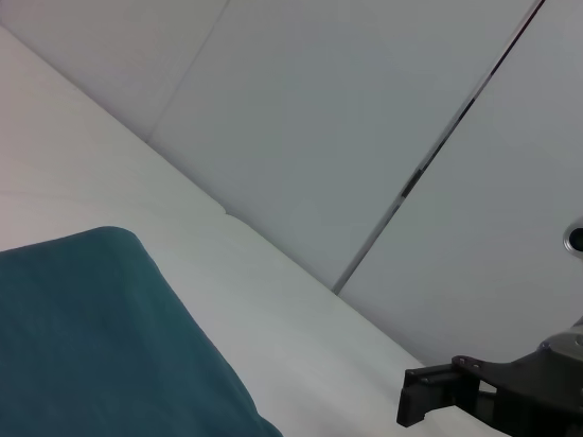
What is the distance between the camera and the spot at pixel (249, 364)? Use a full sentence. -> In this image, the depth of the spot at pixel (249, 364) is roughly 52.5 cm.
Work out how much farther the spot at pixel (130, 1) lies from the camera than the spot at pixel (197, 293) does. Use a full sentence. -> Relative to the spot at pixel (197, 293), the spot at pixel (130, 1) is further back by 42.0 cm.
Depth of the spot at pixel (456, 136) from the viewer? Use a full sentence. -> The spot at pixel (456, 136) has a depth from the camera of 83.5 cm.
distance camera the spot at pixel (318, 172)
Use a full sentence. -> Seen from the camera, the spot at pixel (318, 172) lies at a depth of 89.9 cm.
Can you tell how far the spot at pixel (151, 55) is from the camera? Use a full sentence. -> The z-distance from the camera to the spot at pixel (151, 55) is 99.8 cm.
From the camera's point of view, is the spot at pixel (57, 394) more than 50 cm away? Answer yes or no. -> No
